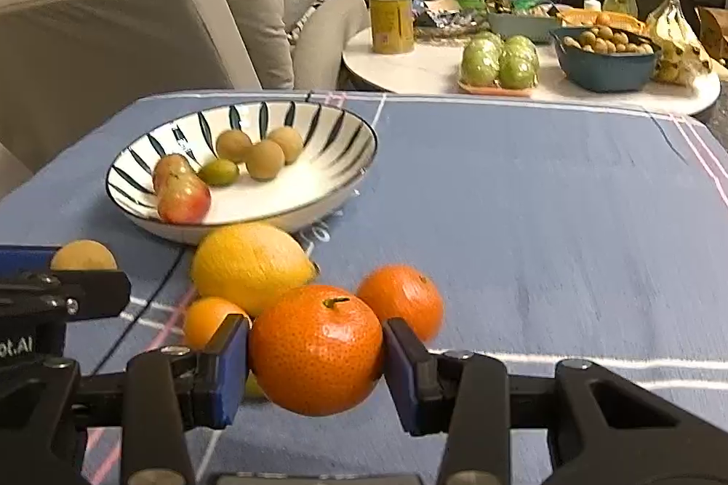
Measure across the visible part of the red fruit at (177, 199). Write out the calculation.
Actual size ≈ 3.2 cm
Endpoints: (158, 199), (211, 199)
Apparent size = 211 − 158 = 53 px
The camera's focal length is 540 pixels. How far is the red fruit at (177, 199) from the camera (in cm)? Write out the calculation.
Distance = focal length × actual size / apparent size = 540 × 3.2 / 53 = 32.6 cm
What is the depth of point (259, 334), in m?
0.13
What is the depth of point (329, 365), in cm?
12.5
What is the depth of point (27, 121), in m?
0.84
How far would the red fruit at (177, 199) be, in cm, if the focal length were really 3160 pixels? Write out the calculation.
Distance = focal length × actual size / apparent size = 3160 × 3.2 / 53 = 190.8 cm
